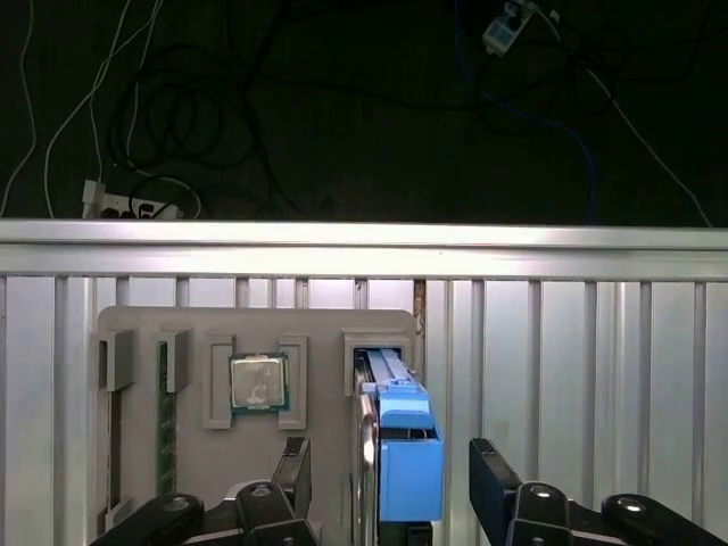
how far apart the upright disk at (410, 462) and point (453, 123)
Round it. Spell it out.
Forty-four inches
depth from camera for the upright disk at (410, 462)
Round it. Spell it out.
Six inches
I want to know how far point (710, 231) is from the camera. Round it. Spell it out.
Twelve inches
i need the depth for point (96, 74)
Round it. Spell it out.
Forty-three inches
